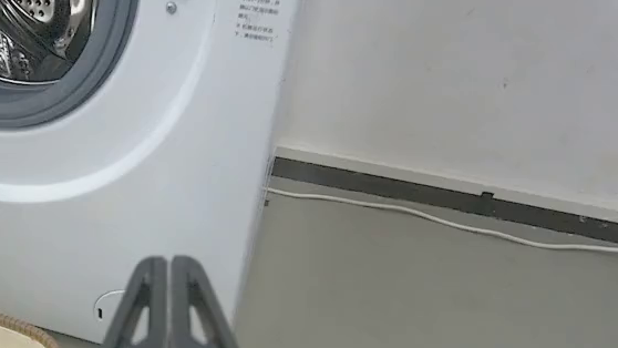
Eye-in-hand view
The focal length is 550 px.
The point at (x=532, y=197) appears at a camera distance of 109.9 centimeters.
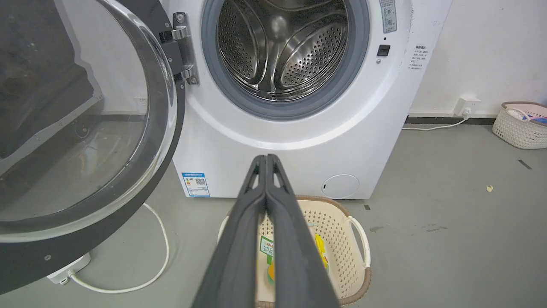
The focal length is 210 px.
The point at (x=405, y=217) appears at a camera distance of 65.6 centimeters.
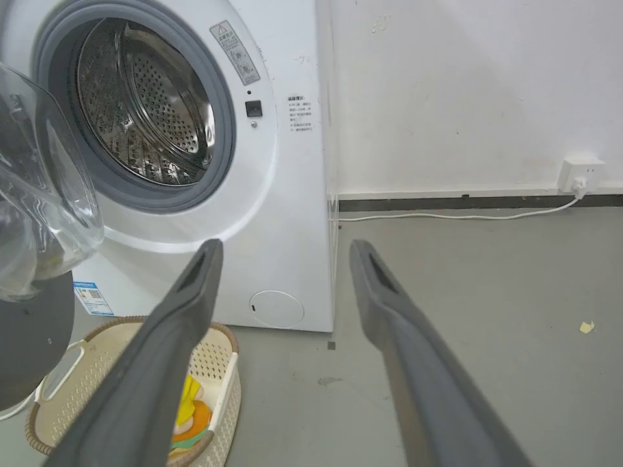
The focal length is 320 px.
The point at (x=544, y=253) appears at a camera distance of 86.1 centimeters.
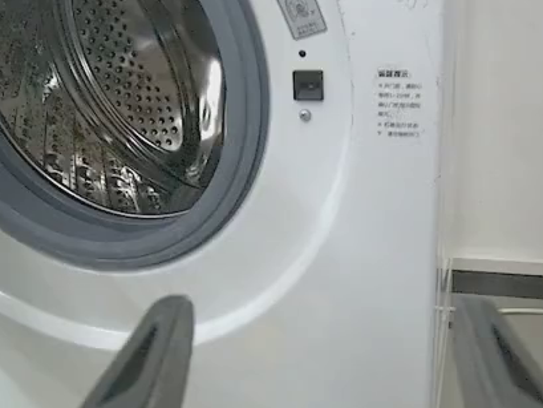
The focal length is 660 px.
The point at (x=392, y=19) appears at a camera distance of 42.4 centimeters.
